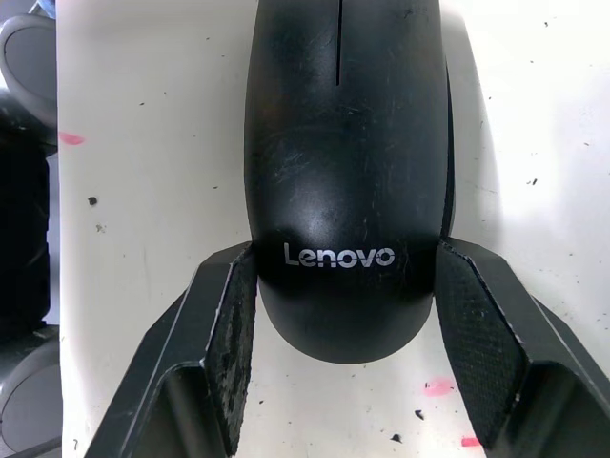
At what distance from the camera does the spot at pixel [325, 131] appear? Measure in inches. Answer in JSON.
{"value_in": 3.4}
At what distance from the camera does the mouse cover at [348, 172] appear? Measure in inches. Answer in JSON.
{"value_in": 3.3}
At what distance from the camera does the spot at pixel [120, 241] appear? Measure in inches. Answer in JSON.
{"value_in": 5.2}
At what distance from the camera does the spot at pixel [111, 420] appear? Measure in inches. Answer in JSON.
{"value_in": 2.0}
